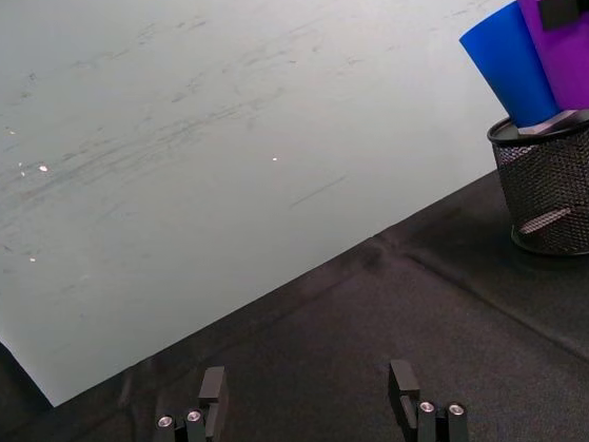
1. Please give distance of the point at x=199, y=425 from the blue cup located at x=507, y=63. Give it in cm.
27.8 cm
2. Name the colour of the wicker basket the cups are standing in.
It's black mesh, not wicker.
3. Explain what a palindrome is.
A palindrome is a word or phrase that reads the same forwards and backwards.
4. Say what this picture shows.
A gripper's two dark fingers point over a black cloth beside a scuffed pale board, with a mesh holder of colourful items at the right.
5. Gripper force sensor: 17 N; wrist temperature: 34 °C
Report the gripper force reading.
17 N
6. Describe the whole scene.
A pale, scuffed surface fills the upper left, and its edge runs diagonally above a wrinkled black cloth. At the right, a round mesh container holds a blue item and a purple one, partly cut off by the frame. The tips of a dark gripper show at the bottom.
